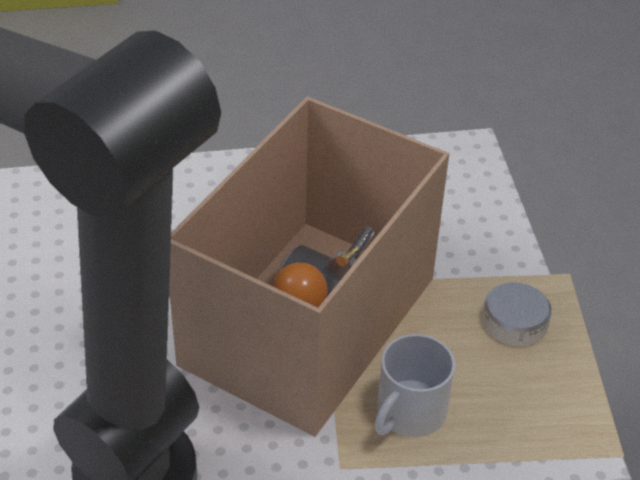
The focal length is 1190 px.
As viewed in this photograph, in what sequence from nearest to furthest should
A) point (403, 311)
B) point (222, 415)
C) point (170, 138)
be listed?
point (170, 138) → point (222, 415) → point (403, 311)

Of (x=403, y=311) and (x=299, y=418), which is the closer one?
(x=299, y=418)

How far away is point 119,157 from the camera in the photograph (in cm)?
87.7

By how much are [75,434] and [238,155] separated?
24.63 inches

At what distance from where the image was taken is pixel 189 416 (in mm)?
1269

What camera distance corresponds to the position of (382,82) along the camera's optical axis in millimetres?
2965

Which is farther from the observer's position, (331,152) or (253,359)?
(331,152)

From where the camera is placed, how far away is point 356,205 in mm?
1562

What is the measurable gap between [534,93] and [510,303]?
5.048 feet

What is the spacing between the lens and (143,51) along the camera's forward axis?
3.035 ft

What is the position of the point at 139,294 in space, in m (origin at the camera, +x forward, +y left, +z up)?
(1.049, 0.159, -0.048)

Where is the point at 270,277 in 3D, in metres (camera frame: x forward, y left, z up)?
(1.569, 0.065, -0.049)

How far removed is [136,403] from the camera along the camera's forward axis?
3.864 ft

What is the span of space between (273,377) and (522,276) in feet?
1.333

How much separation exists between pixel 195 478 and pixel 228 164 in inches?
21.58

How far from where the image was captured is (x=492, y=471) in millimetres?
1368

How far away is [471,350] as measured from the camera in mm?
1493
